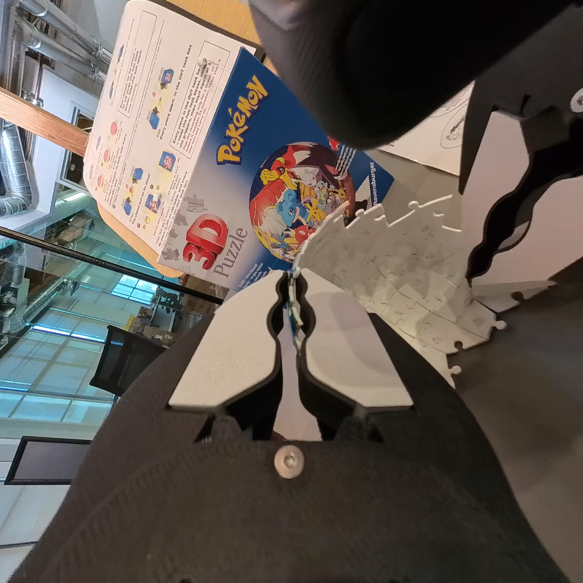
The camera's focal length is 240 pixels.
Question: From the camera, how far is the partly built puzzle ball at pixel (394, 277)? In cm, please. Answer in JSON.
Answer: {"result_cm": 18.5}

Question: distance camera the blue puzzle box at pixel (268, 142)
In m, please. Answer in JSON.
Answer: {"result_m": 0.223}

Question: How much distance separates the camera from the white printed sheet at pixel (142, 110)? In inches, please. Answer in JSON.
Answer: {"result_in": 13.7}

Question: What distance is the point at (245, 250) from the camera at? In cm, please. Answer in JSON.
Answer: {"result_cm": 25.2}

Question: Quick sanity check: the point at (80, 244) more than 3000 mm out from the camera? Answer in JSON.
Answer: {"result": true}

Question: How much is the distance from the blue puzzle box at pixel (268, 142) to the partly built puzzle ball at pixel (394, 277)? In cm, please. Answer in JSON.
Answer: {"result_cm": 16.4}

